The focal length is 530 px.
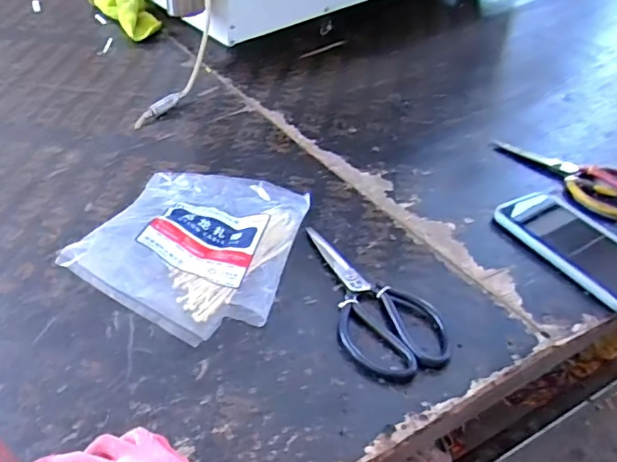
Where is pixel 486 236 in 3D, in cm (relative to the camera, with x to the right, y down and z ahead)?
(18.9, 0.8, 64.2)

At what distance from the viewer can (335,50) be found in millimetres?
1018

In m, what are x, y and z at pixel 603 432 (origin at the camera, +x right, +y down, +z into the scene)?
(0.518, 0.371, 1.085)

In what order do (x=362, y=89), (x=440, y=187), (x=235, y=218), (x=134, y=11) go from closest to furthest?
(x=235, y=218), (x=440, y=187), (x=362, y=89), (x=134, y=11)

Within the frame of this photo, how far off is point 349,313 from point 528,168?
0.364 metres

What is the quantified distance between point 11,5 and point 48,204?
29.19 inches

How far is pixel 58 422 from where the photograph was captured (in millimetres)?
407

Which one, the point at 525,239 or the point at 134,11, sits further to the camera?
the point at 134,11

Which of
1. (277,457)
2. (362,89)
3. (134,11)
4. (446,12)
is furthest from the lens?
(446,12)

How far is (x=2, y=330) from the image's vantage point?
47.0 centimetres

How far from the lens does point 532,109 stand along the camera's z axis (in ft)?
3.295

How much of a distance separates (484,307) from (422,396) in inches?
5.12

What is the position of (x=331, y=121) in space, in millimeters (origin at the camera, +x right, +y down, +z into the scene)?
(28, -160, 807)

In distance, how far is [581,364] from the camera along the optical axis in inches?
47.09

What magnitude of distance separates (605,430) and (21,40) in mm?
1322

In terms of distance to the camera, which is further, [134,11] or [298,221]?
[134,11]

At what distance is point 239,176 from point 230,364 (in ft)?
0.930

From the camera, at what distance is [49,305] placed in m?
0.499

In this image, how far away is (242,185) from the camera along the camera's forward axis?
65.4cm

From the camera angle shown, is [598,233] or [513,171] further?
[513,171]

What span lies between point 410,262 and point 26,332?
1.328 feet

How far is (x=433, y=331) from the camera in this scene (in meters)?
0.529

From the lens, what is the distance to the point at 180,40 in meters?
0.976
